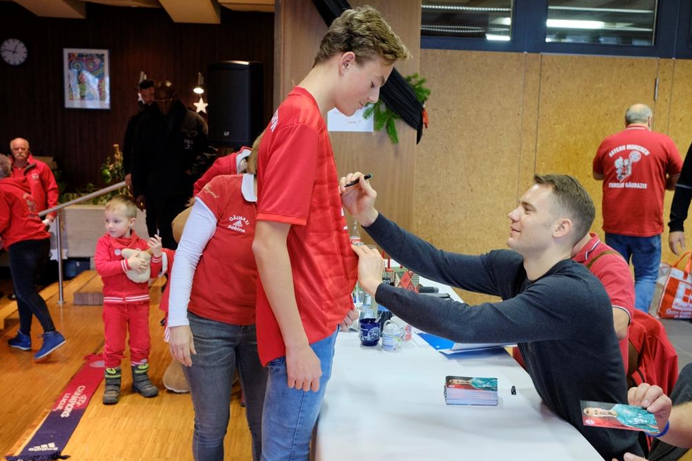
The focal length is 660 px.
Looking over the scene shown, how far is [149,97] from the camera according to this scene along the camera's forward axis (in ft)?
17.7

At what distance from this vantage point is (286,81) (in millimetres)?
3962

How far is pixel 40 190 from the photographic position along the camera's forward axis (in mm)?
5577

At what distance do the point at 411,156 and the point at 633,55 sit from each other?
121 inches

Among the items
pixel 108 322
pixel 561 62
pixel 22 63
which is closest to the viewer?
pixel 108 322

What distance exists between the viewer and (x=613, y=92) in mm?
5952

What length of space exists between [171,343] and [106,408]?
2.10 metres

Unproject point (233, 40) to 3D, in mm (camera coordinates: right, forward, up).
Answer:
(-1547, 9084, 2608)

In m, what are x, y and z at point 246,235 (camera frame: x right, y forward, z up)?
(-0.30, 1.96, -0.01)

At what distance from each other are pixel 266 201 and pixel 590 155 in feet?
17.4

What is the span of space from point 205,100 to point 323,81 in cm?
793

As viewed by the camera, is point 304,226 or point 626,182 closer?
point 304,226

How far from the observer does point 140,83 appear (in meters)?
5.40

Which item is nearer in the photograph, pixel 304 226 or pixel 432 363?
pixel 304 226

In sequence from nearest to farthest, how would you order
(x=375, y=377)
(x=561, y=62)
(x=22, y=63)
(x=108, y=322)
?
(x=375, y=377), (x=108, y=322), (x=561, y=62), (x=22, y=63)

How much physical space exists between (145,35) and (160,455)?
7200mm

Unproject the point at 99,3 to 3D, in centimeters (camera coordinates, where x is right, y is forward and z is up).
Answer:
(-320, 862, 295)

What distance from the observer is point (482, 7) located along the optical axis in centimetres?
596

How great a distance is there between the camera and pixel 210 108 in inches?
168

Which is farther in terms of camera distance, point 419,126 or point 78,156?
point 78,156

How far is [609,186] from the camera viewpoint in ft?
15.7

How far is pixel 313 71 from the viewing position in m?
1.52

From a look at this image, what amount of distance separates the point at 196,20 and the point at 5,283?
13.7 ft
